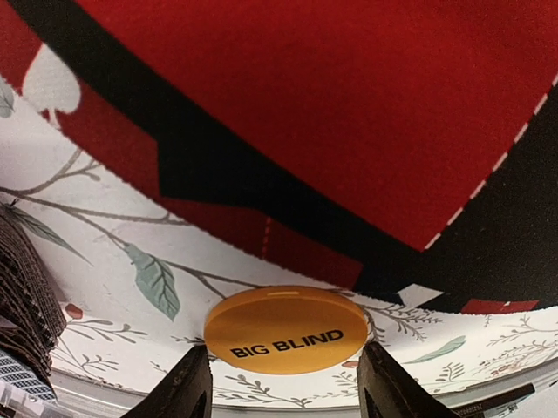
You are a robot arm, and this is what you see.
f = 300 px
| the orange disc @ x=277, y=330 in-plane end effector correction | left 2 millimeters, up 22 millimeters |
